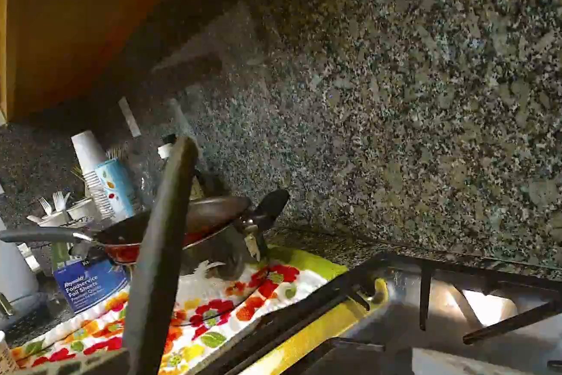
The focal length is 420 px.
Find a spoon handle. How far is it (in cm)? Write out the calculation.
Position in the image: (156, 297)
Edges: (130, 288), (175, 296)
Apparent span = √((175 - 130)² + (296 - 288)²) = 46 px
Physical span ≈ 1.8 cm
Distance from the camera = focal length · physical span / apparent span = 420 · 1.8 / 46 = 16.4 cm
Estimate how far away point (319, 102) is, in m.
0.53
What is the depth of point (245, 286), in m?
0.54
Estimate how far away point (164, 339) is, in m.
0.16
